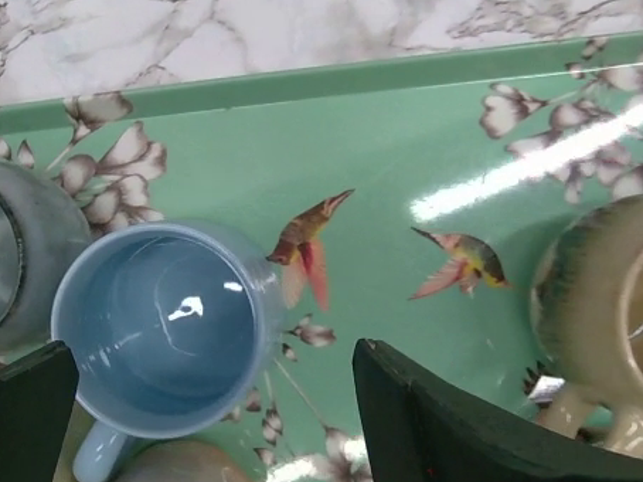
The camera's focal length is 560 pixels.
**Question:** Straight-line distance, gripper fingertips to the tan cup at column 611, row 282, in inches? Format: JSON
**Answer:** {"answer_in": 7}

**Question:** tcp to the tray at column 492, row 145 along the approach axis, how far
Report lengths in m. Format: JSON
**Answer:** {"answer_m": 0.17}

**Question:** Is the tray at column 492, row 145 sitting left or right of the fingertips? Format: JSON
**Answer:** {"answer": "right"}

